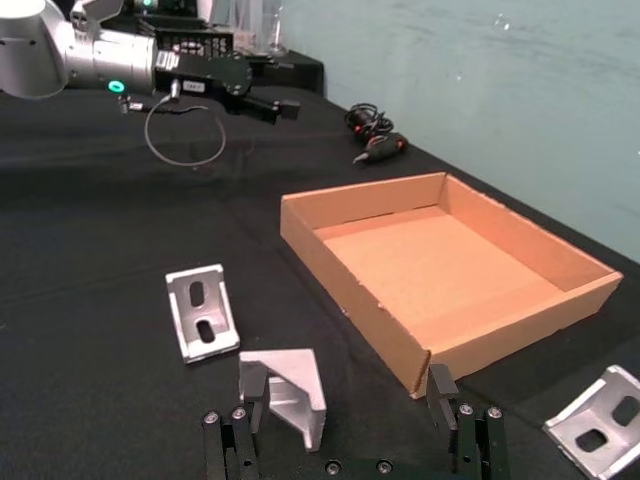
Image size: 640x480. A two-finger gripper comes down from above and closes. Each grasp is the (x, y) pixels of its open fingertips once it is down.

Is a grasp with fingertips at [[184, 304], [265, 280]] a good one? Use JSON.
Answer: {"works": false, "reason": "finger_hits_object"}

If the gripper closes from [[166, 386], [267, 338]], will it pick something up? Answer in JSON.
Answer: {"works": false, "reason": "misses"}

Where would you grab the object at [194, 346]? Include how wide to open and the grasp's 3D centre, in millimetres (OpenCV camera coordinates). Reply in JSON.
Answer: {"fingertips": [[146, 348], [235, 283]], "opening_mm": 78, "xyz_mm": [-82, 47, 260]}

